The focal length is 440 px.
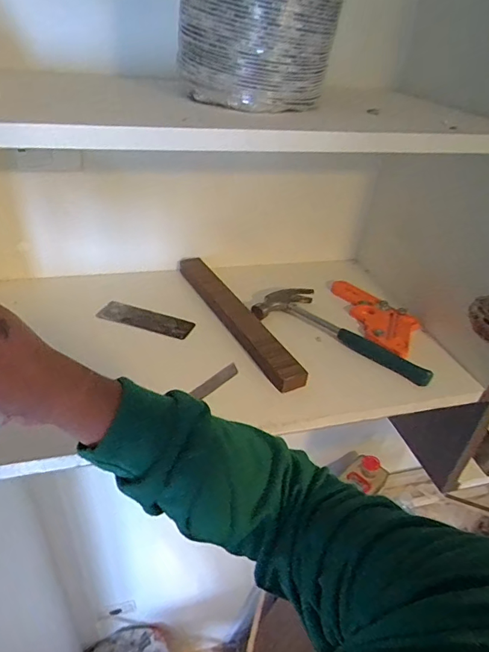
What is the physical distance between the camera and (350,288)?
702 millimetres

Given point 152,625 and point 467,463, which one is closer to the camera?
point 467,463

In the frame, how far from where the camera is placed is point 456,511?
1318 mm

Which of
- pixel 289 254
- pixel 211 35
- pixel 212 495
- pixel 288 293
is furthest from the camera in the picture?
pixel 289 254

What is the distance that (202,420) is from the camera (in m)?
0.359

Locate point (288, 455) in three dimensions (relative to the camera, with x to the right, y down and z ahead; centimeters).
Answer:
(3.7, 11.0, 37.5)

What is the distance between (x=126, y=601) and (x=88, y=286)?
1208mm

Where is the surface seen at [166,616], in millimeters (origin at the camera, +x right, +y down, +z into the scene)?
(-279, 1038, 1583)

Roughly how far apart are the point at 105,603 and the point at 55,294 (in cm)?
117.6

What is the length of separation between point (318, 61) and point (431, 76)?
18.8 centimetres

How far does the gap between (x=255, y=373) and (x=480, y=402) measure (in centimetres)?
28.9

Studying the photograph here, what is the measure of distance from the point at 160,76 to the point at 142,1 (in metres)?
0.073

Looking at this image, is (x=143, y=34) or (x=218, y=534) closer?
(x=218, y=534)

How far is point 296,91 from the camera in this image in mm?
418

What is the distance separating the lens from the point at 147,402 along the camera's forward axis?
346mm

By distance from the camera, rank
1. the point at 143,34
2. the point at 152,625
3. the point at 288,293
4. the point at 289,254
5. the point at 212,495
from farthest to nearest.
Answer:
the point at 152,625 → the point at 289,254 → the point at 288,293 → the point at 143,34 → the point at 212,495

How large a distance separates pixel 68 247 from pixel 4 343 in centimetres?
45.9

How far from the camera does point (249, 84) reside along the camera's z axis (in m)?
0.406

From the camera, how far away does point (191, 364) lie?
557 millimetres

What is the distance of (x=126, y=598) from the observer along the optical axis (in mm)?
1408

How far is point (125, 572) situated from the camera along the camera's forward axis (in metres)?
1.405

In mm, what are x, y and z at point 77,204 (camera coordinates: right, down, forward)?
(-245, -178, 650)

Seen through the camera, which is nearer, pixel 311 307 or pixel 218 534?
pixel 218 534
